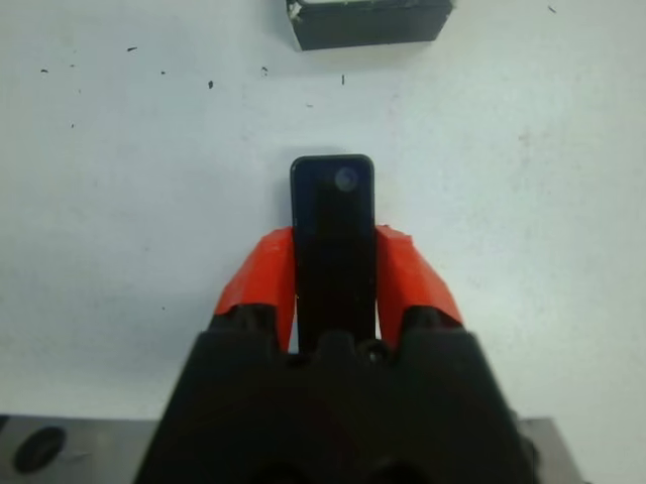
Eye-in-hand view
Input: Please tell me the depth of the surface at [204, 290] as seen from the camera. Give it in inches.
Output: 4.6 in.
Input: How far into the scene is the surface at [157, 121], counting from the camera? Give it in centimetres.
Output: 10.6 cm.
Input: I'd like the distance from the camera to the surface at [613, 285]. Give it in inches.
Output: 4.5 in.
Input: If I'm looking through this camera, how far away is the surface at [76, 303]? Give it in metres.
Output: 0.117 m.
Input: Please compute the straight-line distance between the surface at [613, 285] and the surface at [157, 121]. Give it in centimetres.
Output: 17.9 cm.
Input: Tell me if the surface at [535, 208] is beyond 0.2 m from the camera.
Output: No.
